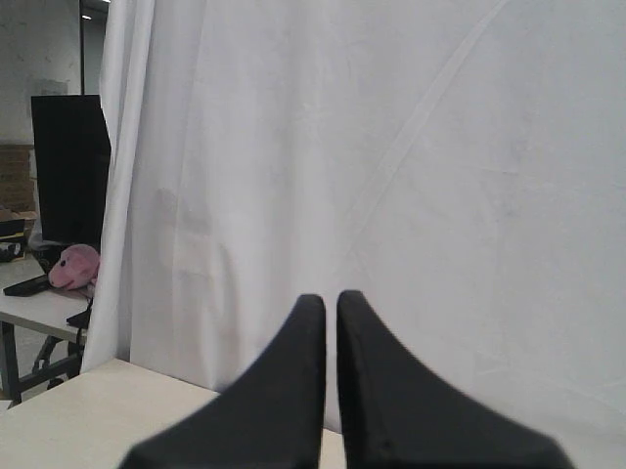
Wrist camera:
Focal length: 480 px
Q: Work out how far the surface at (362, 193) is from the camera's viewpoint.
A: 0.724 metres
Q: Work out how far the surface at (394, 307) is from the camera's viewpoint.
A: 0.725 metres
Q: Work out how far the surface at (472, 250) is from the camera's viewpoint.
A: 0.671 metres
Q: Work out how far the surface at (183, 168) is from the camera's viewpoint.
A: 0.828 metres
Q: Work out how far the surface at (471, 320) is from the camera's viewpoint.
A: 0.683 metres
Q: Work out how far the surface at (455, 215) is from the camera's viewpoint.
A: 0.675 metres
